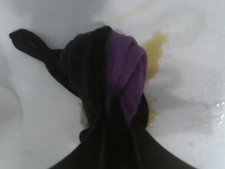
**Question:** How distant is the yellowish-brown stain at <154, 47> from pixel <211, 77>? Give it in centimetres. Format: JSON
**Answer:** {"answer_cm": 4.7}

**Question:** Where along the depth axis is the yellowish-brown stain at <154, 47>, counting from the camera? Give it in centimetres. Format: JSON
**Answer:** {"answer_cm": 14.1}

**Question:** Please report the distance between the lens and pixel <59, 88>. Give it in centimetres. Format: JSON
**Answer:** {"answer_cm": 15.8}

